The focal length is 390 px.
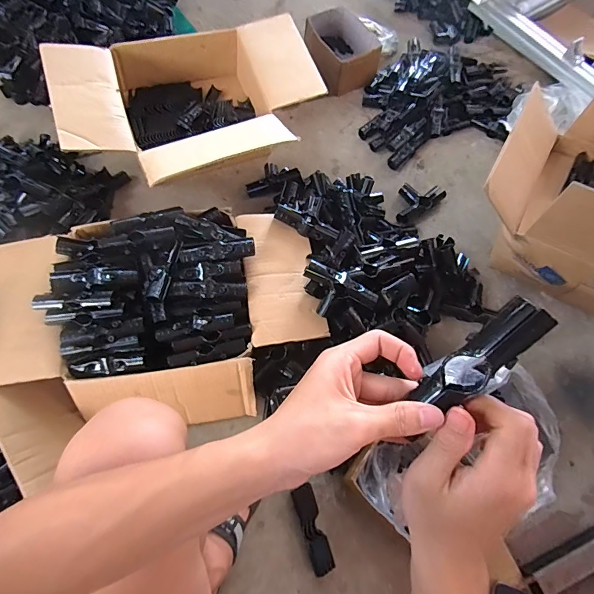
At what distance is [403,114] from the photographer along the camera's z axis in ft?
3.30

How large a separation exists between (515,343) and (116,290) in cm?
58.5

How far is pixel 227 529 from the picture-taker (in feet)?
1.99

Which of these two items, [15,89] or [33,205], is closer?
[33,205]

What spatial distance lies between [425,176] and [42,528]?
1.01m

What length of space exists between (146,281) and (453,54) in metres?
1.01

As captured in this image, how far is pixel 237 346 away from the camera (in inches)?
25.99

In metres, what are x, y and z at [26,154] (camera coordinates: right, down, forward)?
(-0.610, -0.321, 0.853)

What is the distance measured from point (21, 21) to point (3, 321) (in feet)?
2.57

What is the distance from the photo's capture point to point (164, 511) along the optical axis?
260 millimetres

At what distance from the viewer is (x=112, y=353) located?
0.64 m

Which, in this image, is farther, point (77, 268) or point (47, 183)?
point (47, 183)

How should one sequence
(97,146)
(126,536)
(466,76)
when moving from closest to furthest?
(126,536) < (97,146) < (466,76)

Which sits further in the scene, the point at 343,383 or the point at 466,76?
the point at 466,76

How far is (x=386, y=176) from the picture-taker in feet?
3.27

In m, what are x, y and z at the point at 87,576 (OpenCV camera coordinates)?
(-0.143, 0.190, 0.263)

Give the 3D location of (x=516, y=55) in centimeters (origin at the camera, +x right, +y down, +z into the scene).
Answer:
(66.9, -73.9, 120.9)

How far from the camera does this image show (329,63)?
1.01 meters

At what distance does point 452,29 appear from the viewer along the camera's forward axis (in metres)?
1.20

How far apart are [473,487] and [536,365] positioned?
2.191 ft

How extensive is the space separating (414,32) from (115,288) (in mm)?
1180

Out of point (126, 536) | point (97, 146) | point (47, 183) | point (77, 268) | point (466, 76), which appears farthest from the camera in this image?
point (466, 76)

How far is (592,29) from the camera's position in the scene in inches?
51.29
